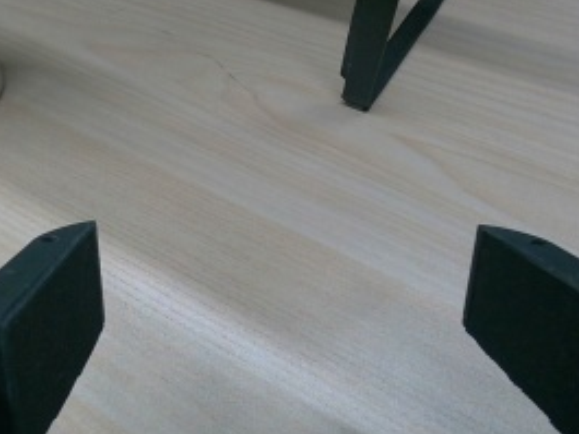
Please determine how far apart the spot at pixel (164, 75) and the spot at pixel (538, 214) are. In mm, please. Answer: 99 mm
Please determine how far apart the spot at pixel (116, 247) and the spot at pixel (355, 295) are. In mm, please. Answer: 46 mm
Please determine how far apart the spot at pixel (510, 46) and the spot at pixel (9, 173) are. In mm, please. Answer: 153 mm
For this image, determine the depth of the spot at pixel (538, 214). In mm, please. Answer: 108 mm
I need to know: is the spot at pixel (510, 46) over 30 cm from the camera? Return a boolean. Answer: false
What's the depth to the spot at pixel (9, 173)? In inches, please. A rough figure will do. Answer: 4 in
